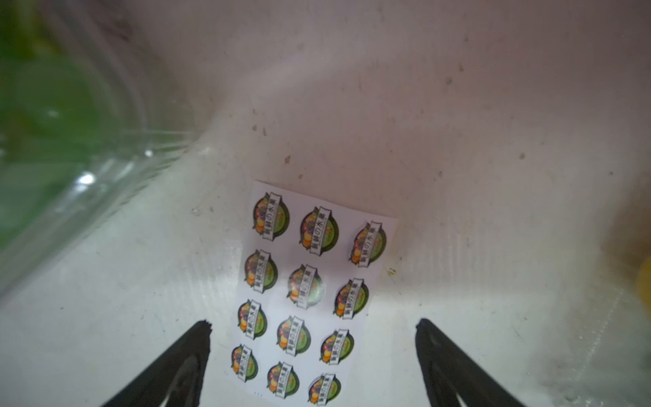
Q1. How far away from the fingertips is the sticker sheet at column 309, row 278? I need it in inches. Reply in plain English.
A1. The gap is 1.3 inches.

